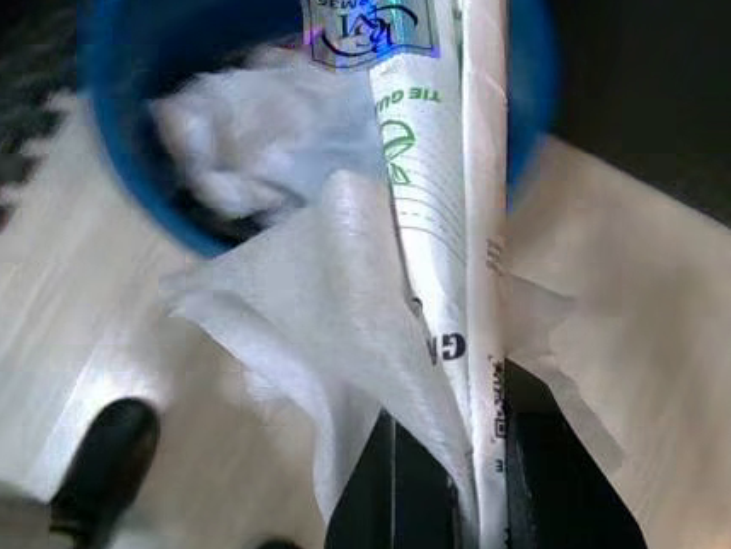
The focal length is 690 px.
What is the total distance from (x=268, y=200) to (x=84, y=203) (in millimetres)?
264

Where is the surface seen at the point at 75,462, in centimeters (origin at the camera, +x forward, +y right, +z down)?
(64.2, -26.4, 17.2)

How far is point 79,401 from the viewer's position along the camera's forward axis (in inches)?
26.51

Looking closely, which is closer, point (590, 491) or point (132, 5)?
point (590, 491)

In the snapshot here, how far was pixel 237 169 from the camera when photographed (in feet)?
1.797

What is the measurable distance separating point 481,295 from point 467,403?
1.5 centimetres

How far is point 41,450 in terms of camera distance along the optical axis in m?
0.664

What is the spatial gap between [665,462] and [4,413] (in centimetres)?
64.2

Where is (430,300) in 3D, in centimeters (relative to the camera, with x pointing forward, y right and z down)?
(8.8, 0.8, 0.3)

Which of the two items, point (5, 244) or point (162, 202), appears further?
point (5, 244)

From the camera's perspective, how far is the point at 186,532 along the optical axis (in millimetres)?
652

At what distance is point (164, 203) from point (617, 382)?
474mm

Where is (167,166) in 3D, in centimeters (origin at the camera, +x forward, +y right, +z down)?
(49.5, -13.9, -7.6)

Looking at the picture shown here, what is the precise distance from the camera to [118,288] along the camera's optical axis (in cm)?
69.5

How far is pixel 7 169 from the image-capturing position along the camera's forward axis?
0.708 meters

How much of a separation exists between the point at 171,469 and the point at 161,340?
125 mm

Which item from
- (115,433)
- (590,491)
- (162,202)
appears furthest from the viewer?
(115,433)

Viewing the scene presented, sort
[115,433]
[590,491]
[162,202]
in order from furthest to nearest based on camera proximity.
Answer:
[115,433] > [162,202] > [590,491]

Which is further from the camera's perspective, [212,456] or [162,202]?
[212,456]

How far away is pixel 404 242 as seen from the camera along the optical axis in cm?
9.5

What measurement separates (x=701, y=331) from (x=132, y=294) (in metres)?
0.581

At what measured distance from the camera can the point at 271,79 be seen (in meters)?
0.569

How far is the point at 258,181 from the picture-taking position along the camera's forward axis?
54.9 cm
